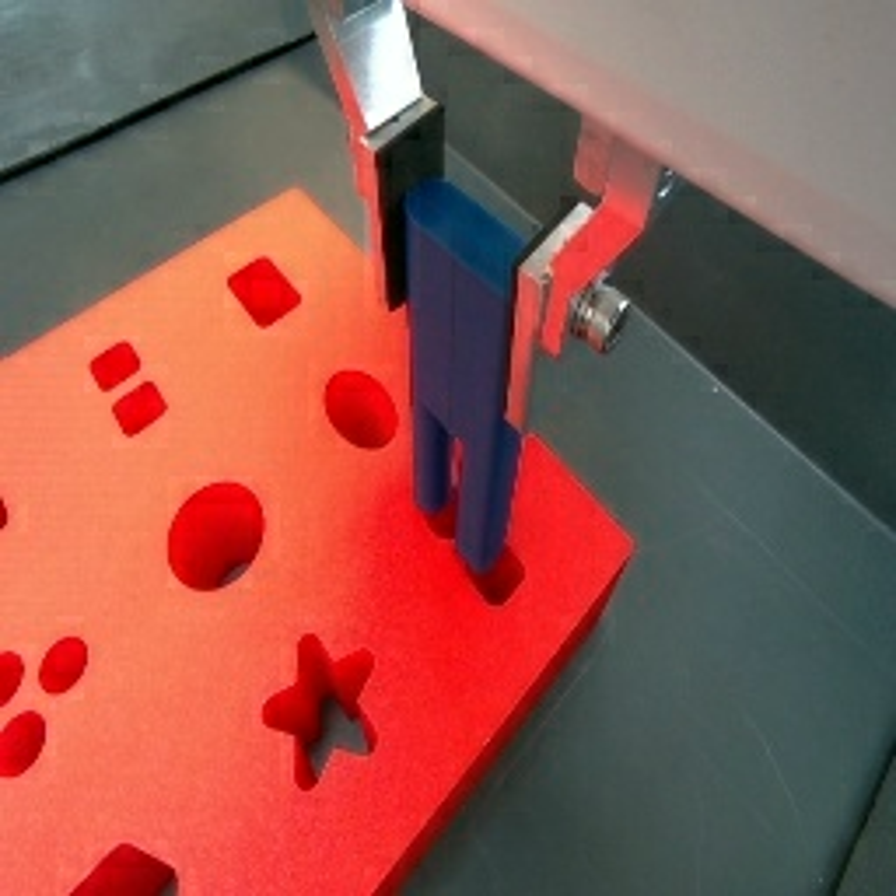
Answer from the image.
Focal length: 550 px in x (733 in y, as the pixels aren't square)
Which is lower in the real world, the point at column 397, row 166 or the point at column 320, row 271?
The point at column 320, row 271.
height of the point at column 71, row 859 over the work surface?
0.049 meters.
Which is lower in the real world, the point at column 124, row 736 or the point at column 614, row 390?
The point at column 614, row 390.
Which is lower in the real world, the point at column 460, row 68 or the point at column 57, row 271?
The point at column 57, row 271.
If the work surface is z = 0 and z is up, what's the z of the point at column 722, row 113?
0.196 meters.
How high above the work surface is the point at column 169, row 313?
0.049 meters.
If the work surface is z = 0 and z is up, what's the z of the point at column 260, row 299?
0.033 meters.
